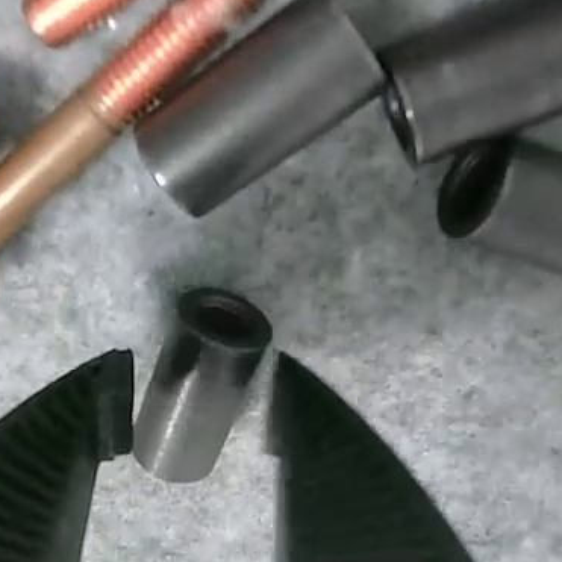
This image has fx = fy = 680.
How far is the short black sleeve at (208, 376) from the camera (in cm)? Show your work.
Actual size ≈ 3.6 cm
Edge pixels: (172, 481), (237, 293)
Size in the image = √((237 − 172)² + (481 − 293)²) = 199 px
Distance from the camera = focal length × actual size / size in the image = 680 × 3.6 / 199 = 12.3 cm
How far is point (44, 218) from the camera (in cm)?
12.2
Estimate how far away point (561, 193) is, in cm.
10.1
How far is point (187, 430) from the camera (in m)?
0.120
